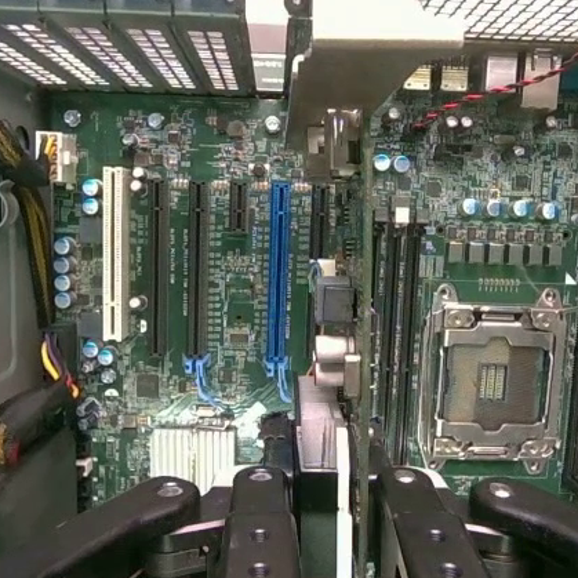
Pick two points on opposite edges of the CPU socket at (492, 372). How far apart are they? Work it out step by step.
True size ≈ 8.4 cm
Opposite edges: (489, 459), (495, 305)
Apparent size = √((495 - 489)² + (459 - 305)²) = 154 px
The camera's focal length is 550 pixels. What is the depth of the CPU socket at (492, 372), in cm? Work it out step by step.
Distance = focal length × true size / apparent size = 550 × 8.4 / 154 = 30.0 cm
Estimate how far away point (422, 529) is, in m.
0.09
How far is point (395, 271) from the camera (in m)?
0.28
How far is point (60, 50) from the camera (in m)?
0.20
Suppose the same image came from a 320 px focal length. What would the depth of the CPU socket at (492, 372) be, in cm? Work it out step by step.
Distance = focal length × true size / apparent size = 320 × 8.4 / 154 = 17.5 cm
